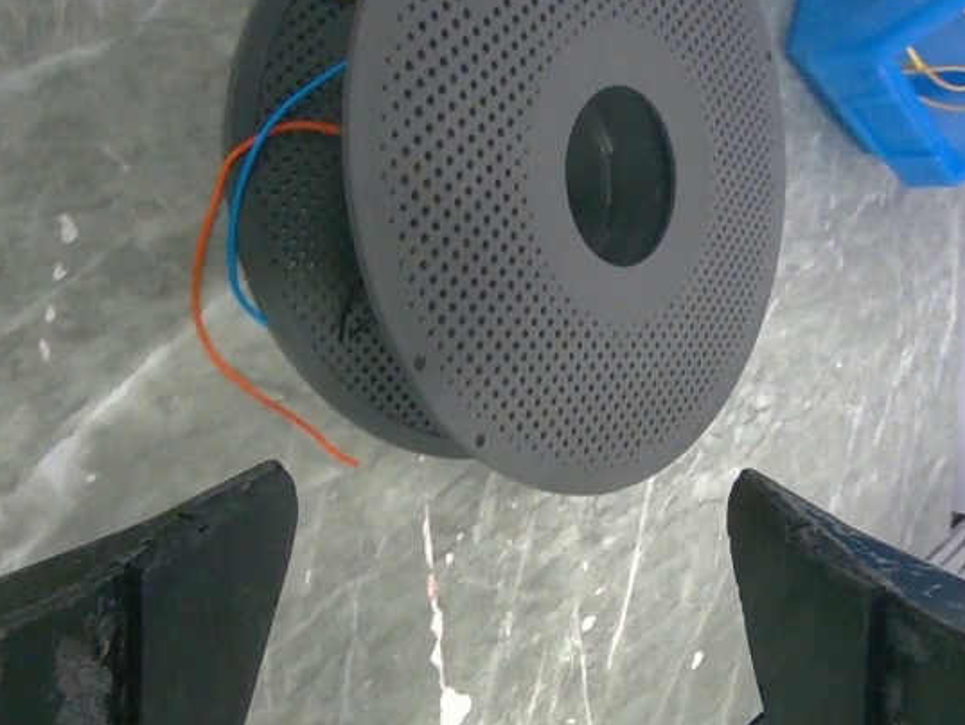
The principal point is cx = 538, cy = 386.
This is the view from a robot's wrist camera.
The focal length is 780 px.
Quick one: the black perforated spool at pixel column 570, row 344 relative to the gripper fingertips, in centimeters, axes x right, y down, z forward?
(1.5, -3.0, 7.9)
